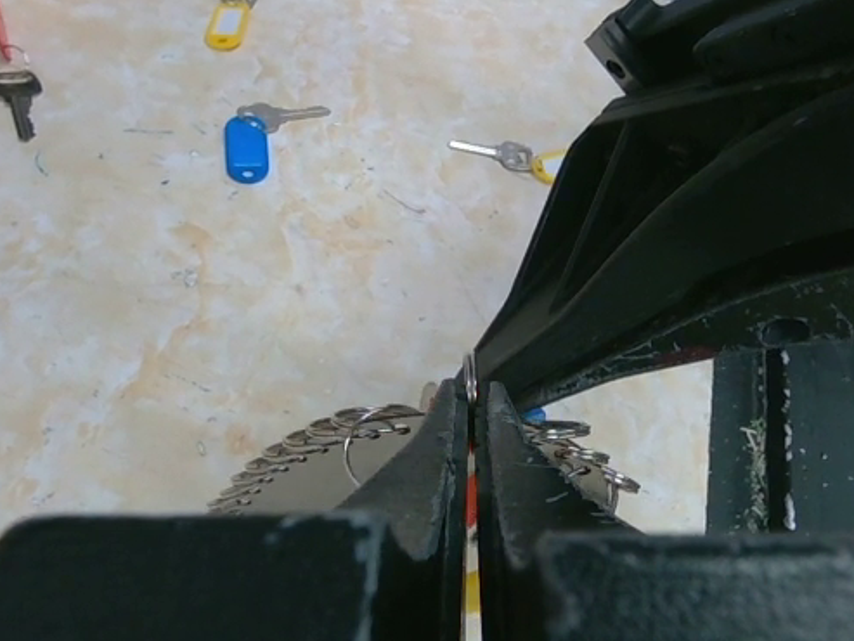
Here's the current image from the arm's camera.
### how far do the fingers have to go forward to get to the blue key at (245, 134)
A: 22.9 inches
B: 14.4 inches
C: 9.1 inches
C: 9.1 inches

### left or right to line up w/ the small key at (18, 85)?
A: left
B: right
A: left

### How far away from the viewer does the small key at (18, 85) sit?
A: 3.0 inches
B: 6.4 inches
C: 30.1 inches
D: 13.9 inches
D: 13.9 inches

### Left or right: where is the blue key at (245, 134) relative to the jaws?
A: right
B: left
B: left

